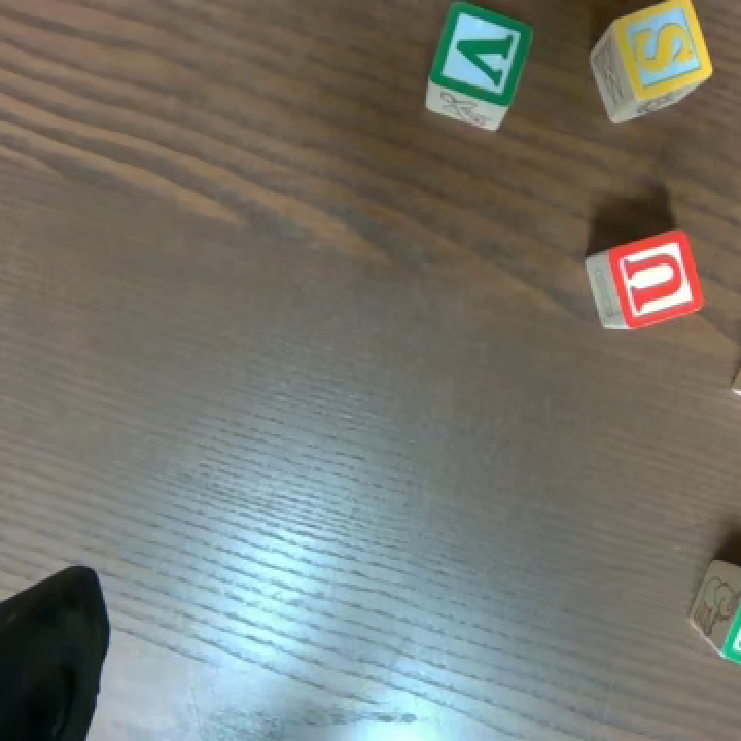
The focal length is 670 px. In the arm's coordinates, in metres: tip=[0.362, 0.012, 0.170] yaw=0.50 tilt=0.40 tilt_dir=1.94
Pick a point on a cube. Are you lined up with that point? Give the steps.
Cube: at (480, 64)
Going straight down, the gripper lands at: (397, 430)
Error right in the picture ≈ 0.028 m
Error up in the picture ≈ 0.133 m
Picture right, in the arm's axes = (cos(yaw), sin(yaw)) = (cos(0.50), sin(0.50)) = (0.878, 0.479)
Picture up, in the arm's axes = (-sin(yaw), cos(yaw)) = (-0.479, 0.878)
Move = error right × picture right + error up × picture up = 0.028 × (0.878, 0.479) + 0.133 × (-0.479, 0.878) = (-0.039, 0.130) m
New position = tip + move = (0.362, 0.012) + (-0.039, 0.130) = (0.323, 0.142) m
Distance to move = √((-0.039)² + 0.130²) = 0.136 m
Lined up (within 0.02 m)? 0.136 ≥ 0.02, so no
